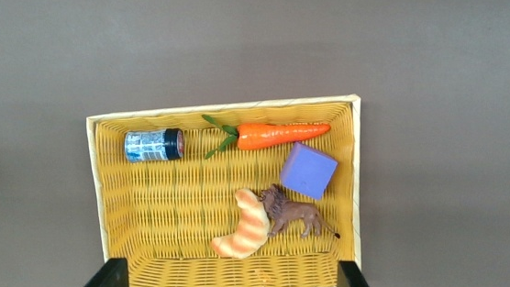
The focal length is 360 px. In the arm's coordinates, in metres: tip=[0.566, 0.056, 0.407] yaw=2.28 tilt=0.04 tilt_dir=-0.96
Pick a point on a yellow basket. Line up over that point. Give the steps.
Yellow basket: at (162, 210)
Where the gripper would land: (259, 150)
Gap right in the picture ≈ -0.161 m
Gap up in the picture ≈ -0.102 m
Picture right, in the arm's axes = (cos(yaw), sin(yaw)) = (cos(2.28), sin(2.28)) = (-0.651, 0.759)
Picture up, in the arm's axes = (-sin(yaw), cos(yaw)) = (-0.759, -0.651)
Move = gap right × picture right + gap up × picture up = -0.161 × (-0.651, 0.759) + (-0.102) × (-0.759, -0.651) = (0.182, -0.056) m
Goal = tip + move = (0.566, 0.056) + (0.182, -0.056) = (0.748, 0.000) m
Distance to move = √(0.182² + (-0.056)²) = 0.190 m
Lined up before the move (within 0.02 m)? 0.190 ≥ 0.02, so no
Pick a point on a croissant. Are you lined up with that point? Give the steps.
Croissant: at (238, 245)
Where the gripper would land: (259, 150)
Gap right in the picture ≈ -0.035 m
Gap up in the picture ≈ -0.149 m
Picture right, in the arm's axes = (cos(yaw), sin(yaw)) = (cos(2.28), sin(2.28)) = (-0.651, 0.759)
Picture up, in the arm's axes = (-sin(yaw), cos(yaw)) = (-0.759, -0.651)
Move = gap right × picture right + gap up × picture up = -0.035 × (-0.651, 0.759) + (-0.149) × (-0.759, -0.651) = (0.136, 0.070) m
Goal = tip + move = (0.566, 0.056) + (0.136, 0.070) = (0.702, 0.126) m
Distance to move = √(0.136² + 0.070²) = 0.153 m
Lined up (within 0.02 m)? 0.153 ≥ 0.02, so no
